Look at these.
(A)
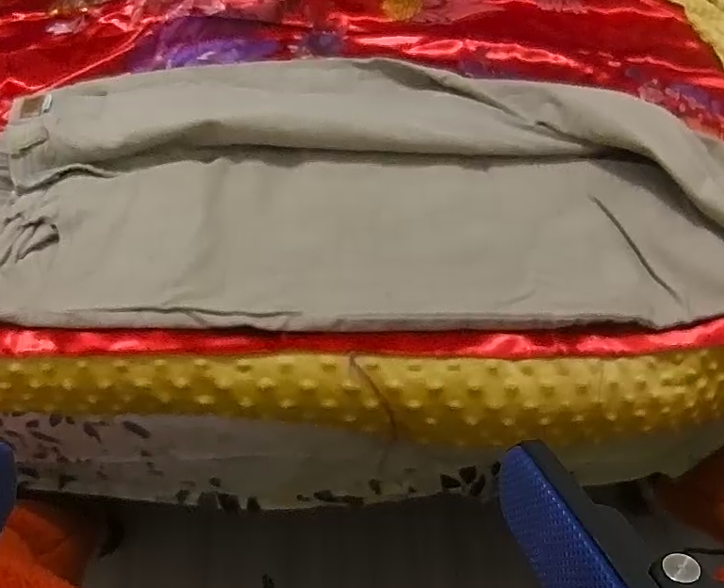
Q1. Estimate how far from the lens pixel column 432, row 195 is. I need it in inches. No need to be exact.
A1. 20

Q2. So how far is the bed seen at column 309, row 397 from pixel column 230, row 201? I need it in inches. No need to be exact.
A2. 8

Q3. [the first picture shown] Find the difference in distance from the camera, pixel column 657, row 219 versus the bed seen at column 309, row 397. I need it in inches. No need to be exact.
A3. 4

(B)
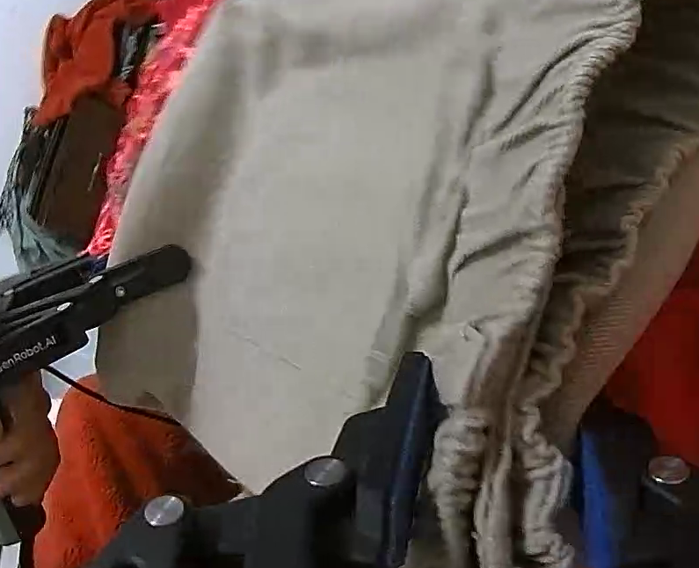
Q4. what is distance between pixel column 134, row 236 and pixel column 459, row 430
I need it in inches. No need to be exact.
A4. 8

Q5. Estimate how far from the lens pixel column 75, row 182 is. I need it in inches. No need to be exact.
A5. 56

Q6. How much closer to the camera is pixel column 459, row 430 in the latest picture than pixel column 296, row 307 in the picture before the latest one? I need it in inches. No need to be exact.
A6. 13

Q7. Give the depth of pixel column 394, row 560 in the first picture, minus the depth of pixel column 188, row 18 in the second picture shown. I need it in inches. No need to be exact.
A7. 5

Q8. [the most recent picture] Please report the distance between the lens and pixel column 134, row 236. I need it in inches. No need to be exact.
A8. 10

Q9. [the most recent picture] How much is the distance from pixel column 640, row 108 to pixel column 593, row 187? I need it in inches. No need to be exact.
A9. 1

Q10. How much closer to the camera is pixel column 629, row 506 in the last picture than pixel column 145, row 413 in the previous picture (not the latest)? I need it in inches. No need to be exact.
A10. 13

